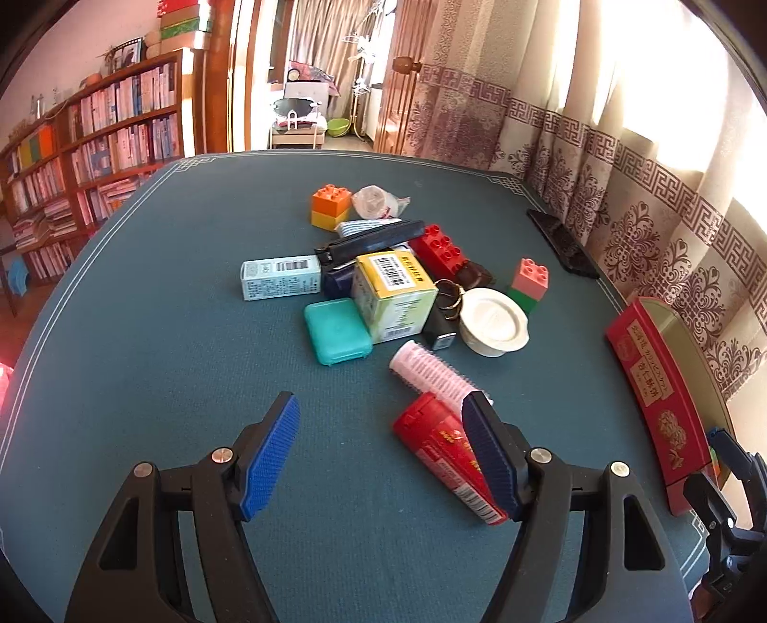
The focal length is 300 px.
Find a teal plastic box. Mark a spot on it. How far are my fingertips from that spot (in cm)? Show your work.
Where the fingertips would meet: pixel (378, 397), depth ≈ 13.1 cm
Teal plastic box: pixel (339, 334), depth ≈ 20.4 cm
Forward = object depth − fingertip depth = 20.4 − 13.1 = 7.3 cm
Right of the fingertips ≈ -2.7 cm
Down from the fingertips ≈ -2.5 cm
Distance = √(forward² + right² + down²) = √(7.3² + (-2.7)² + (-2.5)²) = 8.2 cm
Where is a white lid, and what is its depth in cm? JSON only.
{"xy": [491, 317], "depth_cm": 23.5}
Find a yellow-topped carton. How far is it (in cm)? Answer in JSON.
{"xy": [392, 293], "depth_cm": 18.6}
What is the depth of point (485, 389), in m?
0.209
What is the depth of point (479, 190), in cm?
48.1
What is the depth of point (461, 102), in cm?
46.1
